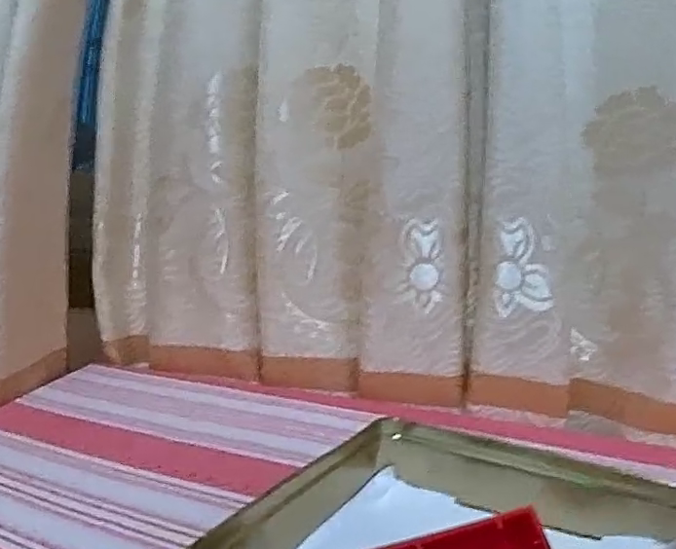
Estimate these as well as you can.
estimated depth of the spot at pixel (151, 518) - 12.2 inches
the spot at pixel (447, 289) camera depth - 19.2 inches
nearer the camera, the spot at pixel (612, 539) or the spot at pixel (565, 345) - The spot at pixel (612, 539)
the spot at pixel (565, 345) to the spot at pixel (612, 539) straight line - 8.3 inches
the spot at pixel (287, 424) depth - 18.2 inches
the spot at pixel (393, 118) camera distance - 18.5 inches
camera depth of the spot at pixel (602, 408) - 18.9 inches
